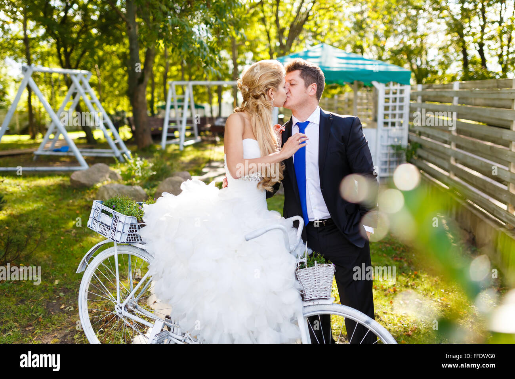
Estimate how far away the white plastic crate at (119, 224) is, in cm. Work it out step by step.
Edges: (89, 215), (141, 240)
Actual size ≈ 39.0 cm
Size in pixels = √((141 − 89)² + (240 − 215)²) = 58 px
Focal length ≈ 420 px
Distance = focal length × actual size ÷ size in pixels = 420 × 39.0 ÷ 58 = 282.4 cm
